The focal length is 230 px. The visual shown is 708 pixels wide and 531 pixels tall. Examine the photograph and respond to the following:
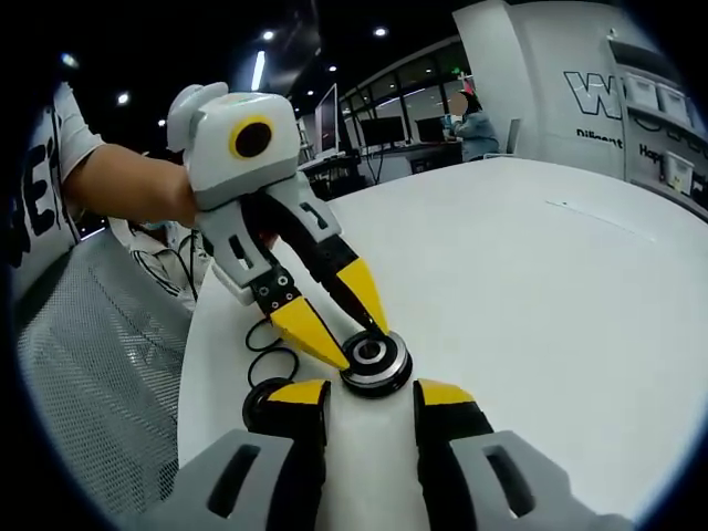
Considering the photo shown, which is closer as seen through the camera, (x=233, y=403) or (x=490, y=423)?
(x=490, y=423)

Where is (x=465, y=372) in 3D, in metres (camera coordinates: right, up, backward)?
(0.059, -0.059, -0.119)

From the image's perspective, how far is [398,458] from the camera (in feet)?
0.279

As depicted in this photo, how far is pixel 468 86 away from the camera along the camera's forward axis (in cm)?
163.5

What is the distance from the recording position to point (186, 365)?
0.554ft

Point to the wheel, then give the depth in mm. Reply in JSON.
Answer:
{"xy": [376, 362], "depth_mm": 120}

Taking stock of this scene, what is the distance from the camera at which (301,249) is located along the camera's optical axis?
150 millimetres

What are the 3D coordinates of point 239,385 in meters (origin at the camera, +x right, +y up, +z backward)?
(-0.094, -0.086, -0.143)

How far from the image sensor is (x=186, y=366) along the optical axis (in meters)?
0.167

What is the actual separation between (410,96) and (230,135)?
165.45 inches

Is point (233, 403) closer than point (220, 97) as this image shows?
No

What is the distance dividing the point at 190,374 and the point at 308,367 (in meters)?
0.126

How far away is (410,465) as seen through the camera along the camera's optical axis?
0.265ft

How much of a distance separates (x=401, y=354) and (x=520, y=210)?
316mm

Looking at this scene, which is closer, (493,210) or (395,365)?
(395,365)

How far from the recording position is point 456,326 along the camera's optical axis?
0.497ft

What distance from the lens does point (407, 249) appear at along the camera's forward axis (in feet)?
0.872

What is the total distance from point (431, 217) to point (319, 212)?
237mm
